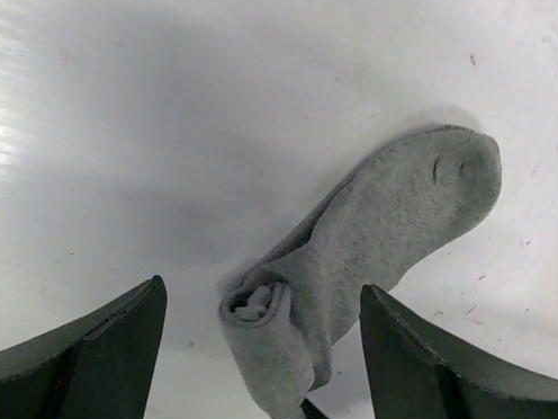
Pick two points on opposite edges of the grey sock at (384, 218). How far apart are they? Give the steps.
True size ≈ 17.4 cm
Opposite edges: (244, 381), (463, 127)
Size in the image = √((463 − 244)² + (381 − 127)²) = 335 px
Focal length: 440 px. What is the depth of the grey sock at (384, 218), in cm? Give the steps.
Distance from the camera = focal length × true size / size in the image = 440 × 17.4 / 335 = 22.9 cm
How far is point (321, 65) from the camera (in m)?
0.195
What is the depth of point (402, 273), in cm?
26.8
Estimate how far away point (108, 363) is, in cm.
10.1
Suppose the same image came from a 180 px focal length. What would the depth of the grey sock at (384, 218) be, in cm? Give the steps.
Distance from the camera = focal length × true size / size in the image = 180 × 17.4 / 335 = 9.3 cm
